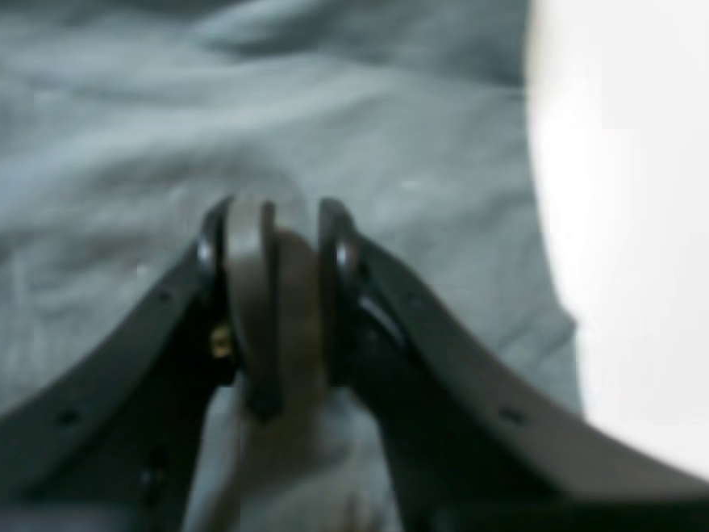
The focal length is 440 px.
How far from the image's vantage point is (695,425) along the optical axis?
139 millimetres

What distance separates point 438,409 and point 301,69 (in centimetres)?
10.1

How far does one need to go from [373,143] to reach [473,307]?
0.05 m

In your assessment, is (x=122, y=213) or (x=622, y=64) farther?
(x=622, y=64)

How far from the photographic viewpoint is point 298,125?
0.12 meters

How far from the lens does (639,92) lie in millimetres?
152

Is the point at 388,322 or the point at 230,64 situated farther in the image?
the point at 230,64

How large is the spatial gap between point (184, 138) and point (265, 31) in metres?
0.04

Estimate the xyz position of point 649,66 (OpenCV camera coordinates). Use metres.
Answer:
(0.093, -0.064, 0.154)

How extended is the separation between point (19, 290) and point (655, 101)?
193mm

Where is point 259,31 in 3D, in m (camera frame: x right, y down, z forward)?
(-0.027, -0.066, 0.122)

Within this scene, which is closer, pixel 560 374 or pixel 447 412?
pixel 447 412

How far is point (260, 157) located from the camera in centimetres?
11.7

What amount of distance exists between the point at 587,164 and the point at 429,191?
0.179 ft

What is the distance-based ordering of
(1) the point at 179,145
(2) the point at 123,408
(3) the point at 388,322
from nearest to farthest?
(2) the point at 123,408 < (3) the point at 388,322 < (1) the point at 179,145

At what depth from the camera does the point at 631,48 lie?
154 mm

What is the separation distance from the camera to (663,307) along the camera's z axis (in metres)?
0.14

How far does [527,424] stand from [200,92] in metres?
0.11

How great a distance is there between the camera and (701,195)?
15.1cm

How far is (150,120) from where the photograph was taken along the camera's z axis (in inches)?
4.42

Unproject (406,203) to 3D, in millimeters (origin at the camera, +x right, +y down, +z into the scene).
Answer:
(14, -17, 123)

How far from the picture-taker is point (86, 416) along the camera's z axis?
0.05m

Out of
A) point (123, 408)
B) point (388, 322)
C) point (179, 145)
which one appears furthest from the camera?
point (179, 145)
